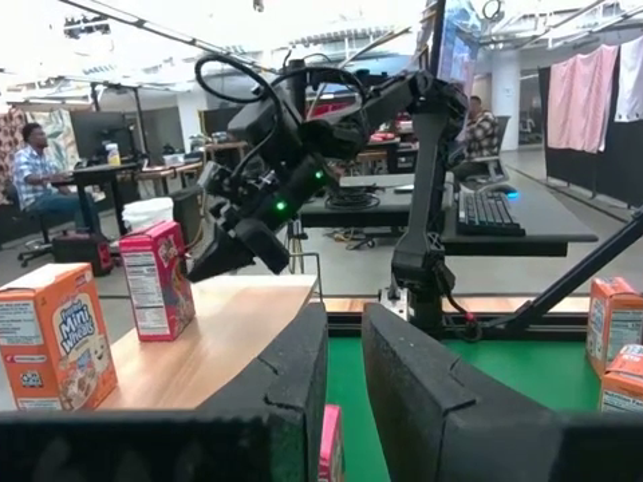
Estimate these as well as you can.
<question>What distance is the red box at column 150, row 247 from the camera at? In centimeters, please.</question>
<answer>About 45.6 centimeters</answer>
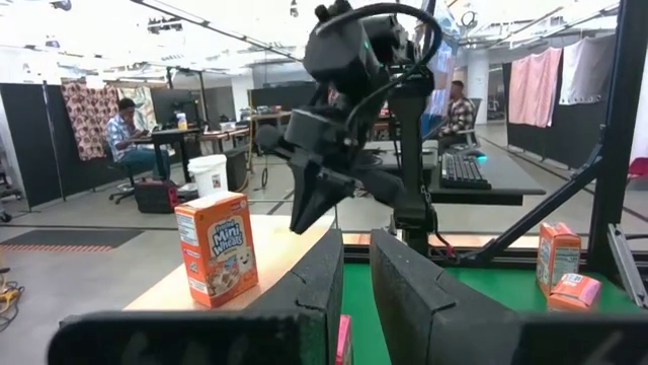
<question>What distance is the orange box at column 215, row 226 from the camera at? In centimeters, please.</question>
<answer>About 37.2 centimeters</answer>
